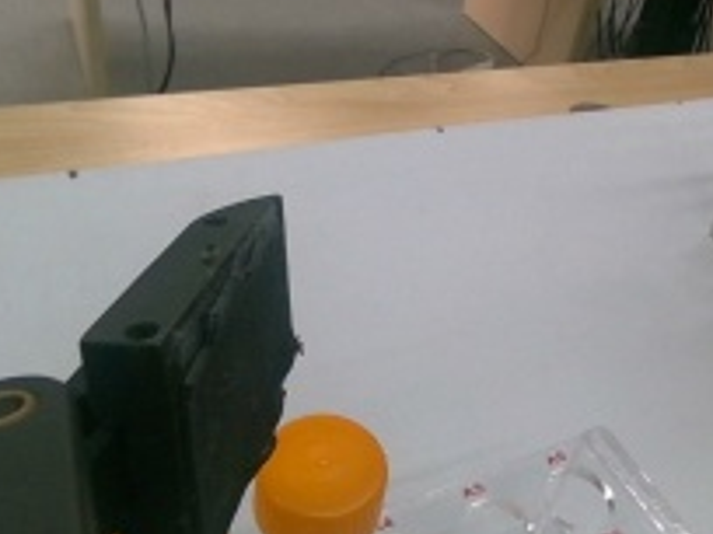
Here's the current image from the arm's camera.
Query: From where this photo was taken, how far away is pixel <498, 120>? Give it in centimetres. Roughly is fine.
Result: About 47 cm from the camera.
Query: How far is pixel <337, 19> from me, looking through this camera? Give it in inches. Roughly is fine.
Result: Somewhere near 88 in.
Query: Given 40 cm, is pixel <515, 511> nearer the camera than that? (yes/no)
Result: Yes.
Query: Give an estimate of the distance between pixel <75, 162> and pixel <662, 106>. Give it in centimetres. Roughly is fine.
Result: Just about 38 cm.
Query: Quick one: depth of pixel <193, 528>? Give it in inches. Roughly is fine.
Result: Looks like 3 in.
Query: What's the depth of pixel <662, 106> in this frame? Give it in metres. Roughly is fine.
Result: That's 0.51 m.
